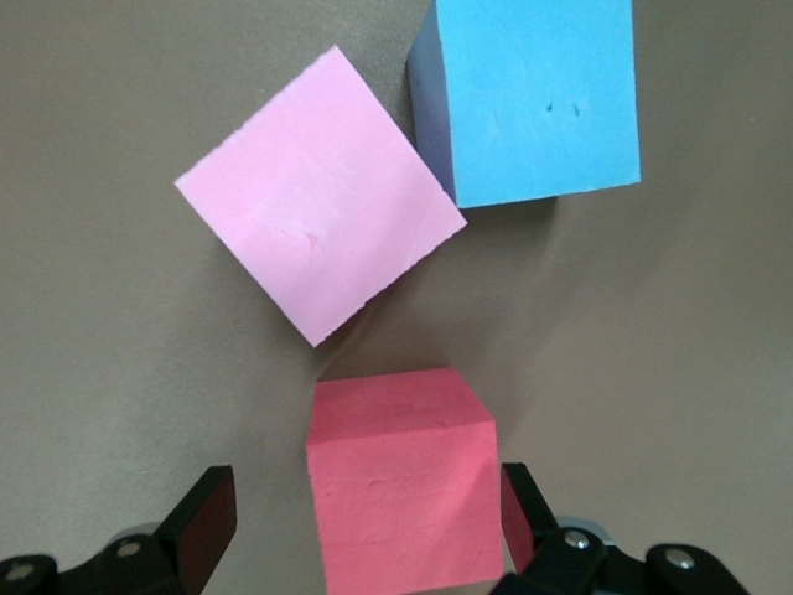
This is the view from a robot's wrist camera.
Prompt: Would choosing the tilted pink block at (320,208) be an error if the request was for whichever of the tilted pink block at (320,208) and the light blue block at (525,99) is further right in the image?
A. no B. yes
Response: B

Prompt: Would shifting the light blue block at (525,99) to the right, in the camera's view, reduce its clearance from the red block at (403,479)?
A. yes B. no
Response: B

